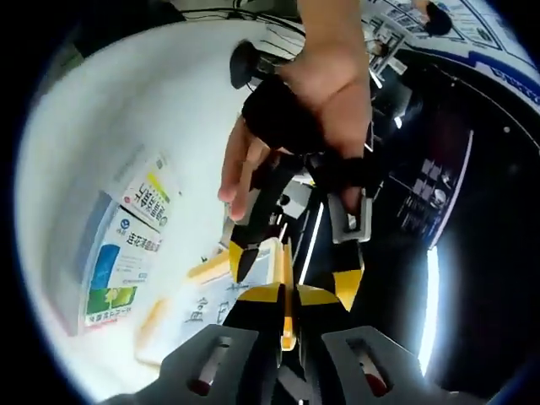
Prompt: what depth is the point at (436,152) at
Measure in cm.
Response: 52.2

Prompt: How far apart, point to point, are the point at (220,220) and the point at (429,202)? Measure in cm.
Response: 100.3

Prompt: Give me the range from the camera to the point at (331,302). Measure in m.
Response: 0.084

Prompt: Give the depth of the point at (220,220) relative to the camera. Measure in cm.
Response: 93.3

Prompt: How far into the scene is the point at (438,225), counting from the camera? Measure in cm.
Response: 53.4

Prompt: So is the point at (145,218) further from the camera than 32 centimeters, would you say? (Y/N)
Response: N

